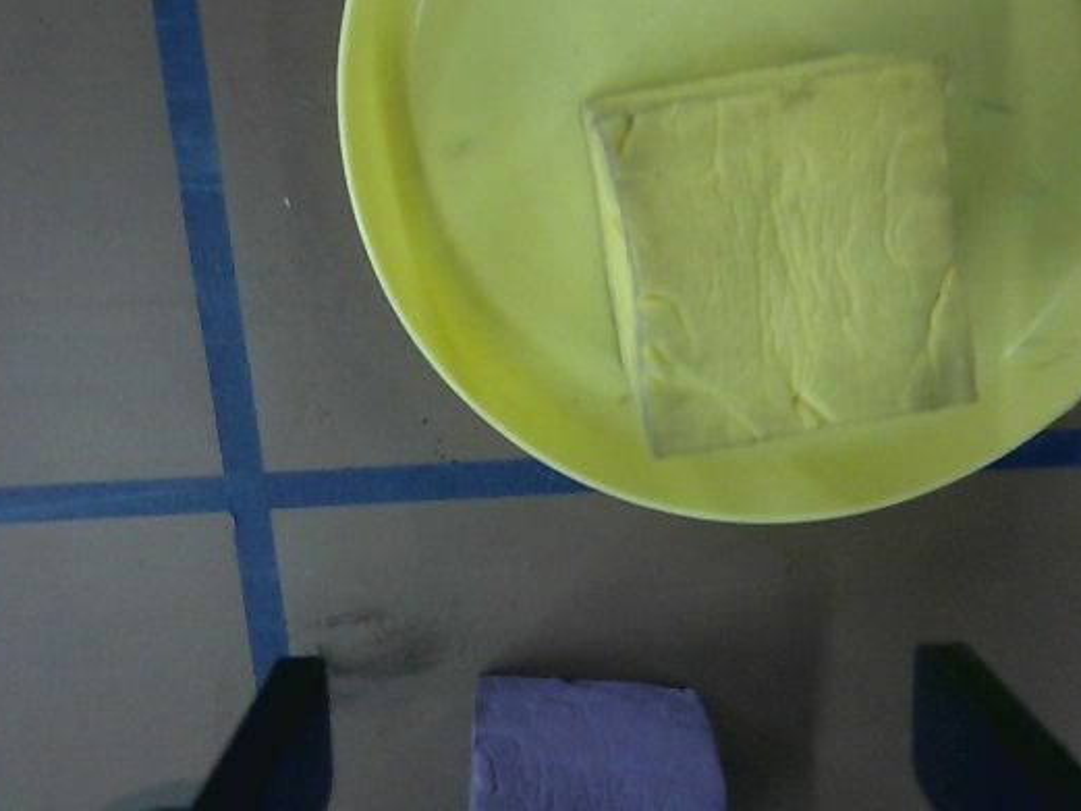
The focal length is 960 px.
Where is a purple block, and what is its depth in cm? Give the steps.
Pixel: (559, 743)
Opposite edges: (474, 743), (712, 743)
Apparent size = 712 − 474 = 238 px
Physical size ≈ 5.8 cm
Distance = focal length × physical size ÷ apparent size = 960 × 5.8 ÷ 238 = 23.4 cm
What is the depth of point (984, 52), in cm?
21.1
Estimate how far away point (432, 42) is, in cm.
20.9
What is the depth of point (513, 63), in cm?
21.1
